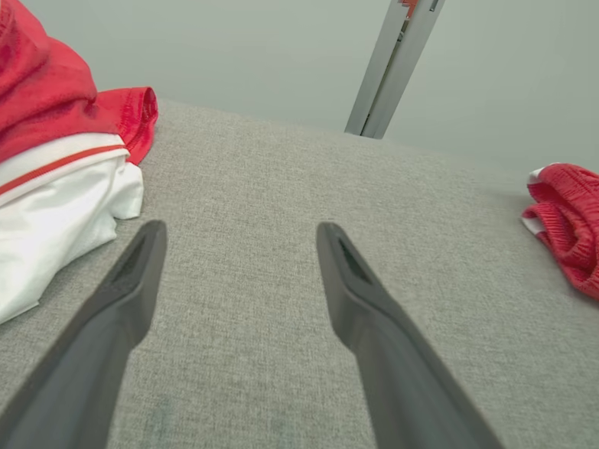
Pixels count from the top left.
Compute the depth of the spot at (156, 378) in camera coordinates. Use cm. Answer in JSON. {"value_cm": 15.3}
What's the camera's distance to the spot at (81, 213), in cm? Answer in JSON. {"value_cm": 17.4}
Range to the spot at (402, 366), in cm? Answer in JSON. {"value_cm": 7.0}
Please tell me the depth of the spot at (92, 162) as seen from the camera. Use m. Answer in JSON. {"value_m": 0.181}
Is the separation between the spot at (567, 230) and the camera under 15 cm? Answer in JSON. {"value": false}
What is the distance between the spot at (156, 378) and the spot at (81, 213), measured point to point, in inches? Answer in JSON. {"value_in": 3.6}
